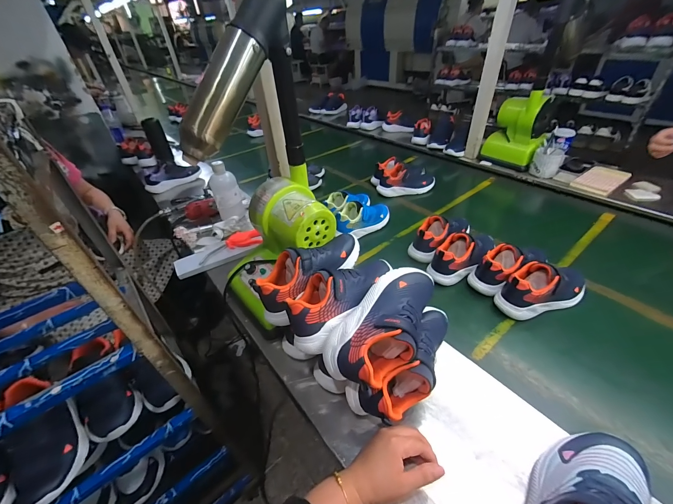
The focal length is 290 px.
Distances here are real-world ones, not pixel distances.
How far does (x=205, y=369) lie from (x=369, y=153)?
1.335m

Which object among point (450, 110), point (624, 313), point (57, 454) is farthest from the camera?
point (450, 110)

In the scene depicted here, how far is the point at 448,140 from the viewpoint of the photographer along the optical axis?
1257mm

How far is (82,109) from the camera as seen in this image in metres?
1.162

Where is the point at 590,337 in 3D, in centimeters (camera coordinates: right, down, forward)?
(48.8, 16.4, 55.8)

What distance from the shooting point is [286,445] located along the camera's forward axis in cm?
103.1

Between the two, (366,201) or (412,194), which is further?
(412,194)

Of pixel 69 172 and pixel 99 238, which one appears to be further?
pixel 69 172

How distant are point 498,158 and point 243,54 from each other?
0.998m

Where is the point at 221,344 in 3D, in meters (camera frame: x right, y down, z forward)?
(-0.523, 0.421, 1.327)

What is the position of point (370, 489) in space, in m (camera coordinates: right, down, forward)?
(0.039, 0.271, 0.332)

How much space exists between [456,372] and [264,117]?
35.27 inches

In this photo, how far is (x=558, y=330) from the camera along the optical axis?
603mm

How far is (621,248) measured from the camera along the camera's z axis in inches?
33.81

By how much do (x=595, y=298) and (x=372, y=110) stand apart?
1.253 meters

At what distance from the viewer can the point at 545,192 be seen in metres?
0.992

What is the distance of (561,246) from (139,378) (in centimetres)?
125.7

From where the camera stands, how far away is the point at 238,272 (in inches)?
24.58

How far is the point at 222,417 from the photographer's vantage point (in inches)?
43.48

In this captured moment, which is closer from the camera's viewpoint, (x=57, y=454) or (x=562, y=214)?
(x=57, y=454)

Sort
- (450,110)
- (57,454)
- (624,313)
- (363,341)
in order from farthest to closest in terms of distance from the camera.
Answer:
(450,110) > (624,313) > (57,454) > (363,341)

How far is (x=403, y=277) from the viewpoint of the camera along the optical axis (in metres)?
0.444

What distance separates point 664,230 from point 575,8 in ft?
2.073
